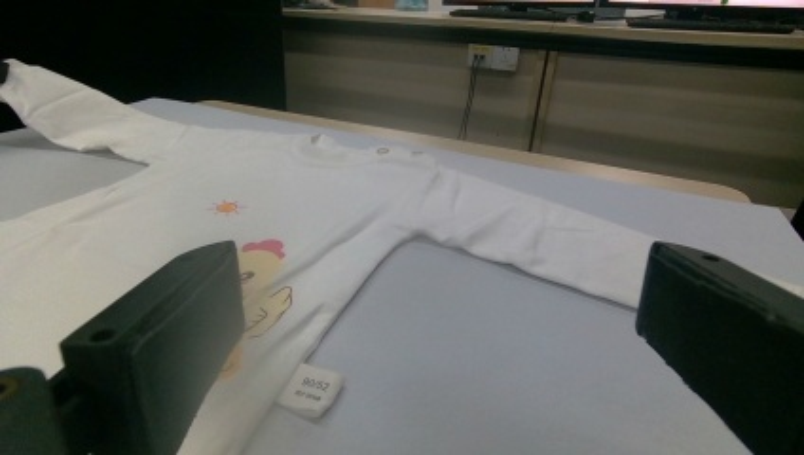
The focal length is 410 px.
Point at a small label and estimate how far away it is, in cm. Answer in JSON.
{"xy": [308, 395], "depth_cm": 18.0}
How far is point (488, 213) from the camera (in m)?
0.330
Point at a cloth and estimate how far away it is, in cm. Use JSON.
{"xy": [317, 203], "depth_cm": 33.7}
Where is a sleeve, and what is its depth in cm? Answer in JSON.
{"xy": [82, 118], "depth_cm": 46.4}
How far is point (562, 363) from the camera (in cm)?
20.1
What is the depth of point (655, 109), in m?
1.308
